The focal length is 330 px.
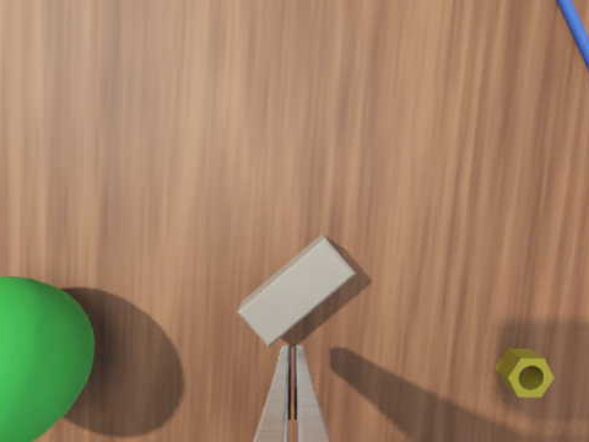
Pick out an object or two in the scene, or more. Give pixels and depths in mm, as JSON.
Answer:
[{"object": "nut", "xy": [530, 378], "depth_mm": 161}, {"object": "block", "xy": [295, 290], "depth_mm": 143}]

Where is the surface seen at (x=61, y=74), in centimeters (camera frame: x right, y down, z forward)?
(-10.6, -6.7, 15.3)

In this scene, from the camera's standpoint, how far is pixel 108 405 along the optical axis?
0.542 feet

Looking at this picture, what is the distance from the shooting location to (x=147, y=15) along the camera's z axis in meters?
0.15

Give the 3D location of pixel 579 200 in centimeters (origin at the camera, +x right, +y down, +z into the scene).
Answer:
(14.0, -1.0, 15.9)

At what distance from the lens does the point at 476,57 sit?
0.15m

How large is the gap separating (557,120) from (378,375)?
0.15 m

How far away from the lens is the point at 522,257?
16.1 centimetres

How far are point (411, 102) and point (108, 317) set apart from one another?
178 mm

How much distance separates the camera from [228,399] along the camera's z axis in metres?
0.17

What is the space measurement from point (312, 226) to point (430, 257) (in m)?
0.06

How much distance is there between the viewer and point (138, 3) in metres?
0.15

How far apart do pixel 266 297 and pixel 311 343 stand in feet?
0.13

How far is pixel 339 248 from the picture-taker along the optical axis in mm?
160

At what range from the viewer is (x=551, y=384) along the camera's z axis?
0.17 m
